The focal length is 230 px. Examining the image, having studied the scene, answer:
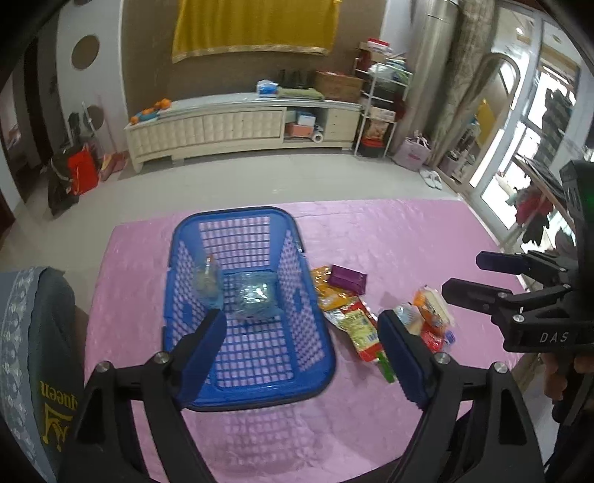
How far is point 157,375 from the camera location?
0.057m

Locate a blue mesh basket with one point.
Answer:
(237, 216)

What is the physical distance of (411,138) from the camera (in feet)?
4.992

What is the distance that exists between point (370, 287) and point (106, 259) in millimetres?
538

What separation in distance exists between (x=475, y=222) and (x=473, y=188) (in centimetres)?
133.6

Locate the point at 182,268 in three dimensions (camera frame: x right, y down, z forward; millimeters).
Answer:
(-157, 25, 276)

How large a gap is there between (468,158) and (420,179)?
103.5cm

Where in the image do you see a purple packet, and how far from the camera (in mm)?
(348, 278), 393 mm

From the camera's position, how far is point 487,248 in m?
0.533

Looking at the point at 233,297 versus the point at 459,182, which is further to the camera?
the point at 459,182

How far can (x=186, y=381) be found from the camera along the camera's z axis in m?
0.063

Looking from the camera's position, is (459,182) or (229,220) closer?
(229,220)

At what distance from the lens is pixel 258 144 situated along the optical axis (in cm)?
139.9

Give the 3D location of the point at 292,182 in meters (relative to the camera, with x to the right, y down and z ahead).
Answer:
(-0.043, -0.386, 1.291)

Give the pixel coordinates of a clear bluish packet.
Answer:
[254,297]

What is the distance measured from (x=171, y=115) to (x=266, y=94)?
61.0 cm

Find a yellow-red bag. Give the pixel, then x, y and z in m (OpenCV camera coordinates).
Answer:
(354, 323), at (0.086, 0.117, 0.342)

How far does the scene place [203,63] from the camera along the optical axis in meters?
1.058

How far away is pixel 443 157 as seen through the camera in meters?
1.747

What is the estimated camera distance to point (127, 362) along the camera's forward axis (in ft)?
0.796

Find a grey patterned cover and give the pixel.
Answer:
(13, 334)
